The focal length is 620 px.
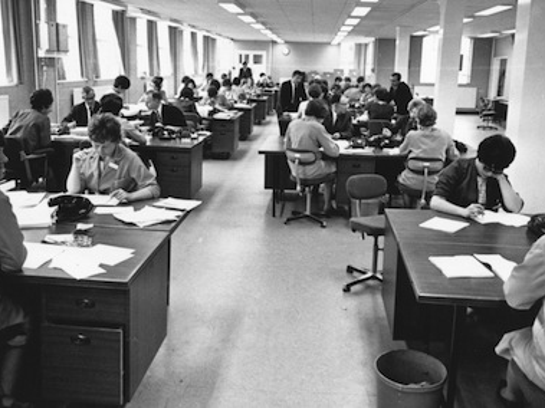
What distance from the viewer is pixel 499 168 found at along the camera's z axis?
3.64m

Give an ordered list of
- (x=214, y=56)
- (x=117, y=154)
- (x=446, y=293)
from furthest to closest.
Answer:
(x=214, y=56), (x=117, y=154), (x=446, y=293)

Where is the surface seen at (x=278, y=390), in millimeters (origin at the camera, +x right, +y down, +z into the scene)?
(30, 949, 3174)

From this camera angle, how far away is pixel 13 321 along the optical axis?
105 inches

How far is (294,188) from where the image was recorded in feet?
24.1

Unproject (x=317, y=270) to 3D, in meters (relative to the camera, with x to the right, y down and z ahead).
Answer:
(0.36, 0.55, 5.07)

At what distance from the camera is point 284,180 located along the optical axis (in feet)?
23.4

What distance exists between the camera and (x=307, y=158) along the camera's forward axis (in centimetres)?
621

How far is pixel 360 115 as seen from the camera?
1109cm

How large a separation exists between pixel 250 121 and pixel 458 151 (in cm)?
745

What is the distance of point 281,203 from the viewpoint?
7355 mm

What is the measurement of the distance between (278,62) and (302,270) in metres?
23.8

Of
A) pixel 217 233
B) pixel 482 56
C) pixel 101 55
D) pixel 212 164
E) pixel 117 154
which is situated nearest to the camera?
pixel 117 154

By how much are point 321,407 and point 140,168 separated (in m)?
2.02

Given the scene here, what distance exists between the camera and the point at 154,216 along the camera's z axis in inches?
139

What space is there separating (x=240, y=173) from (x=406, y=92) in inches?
136

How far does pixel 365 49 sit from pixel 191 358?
75.6ft

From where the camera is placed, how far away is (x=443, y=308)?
11.5ft

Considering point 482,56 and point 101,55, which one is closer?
point 101,55

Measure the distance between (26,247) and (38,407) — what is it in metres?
0.76

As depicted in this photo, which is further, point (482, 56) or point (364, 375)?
point (482, 56)

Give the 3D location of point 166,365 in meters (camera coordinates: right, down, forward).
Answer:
(-0.58, 0.88, 3.41)
